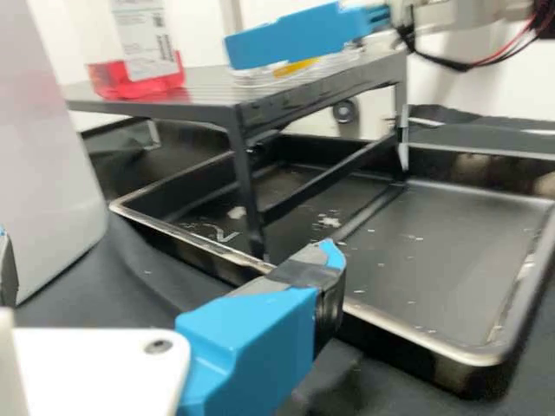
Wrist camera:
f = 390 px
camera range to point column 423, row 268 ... 31.2 centimeters
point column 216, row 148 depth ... 70.5 centimeters
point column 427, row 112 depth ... 68.8 centimeters
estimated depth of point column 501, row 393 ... 20.6 centimeters
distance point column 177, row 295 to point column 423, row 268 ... 19.6 centimeters
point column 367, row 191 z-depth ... 45.4 centimeters
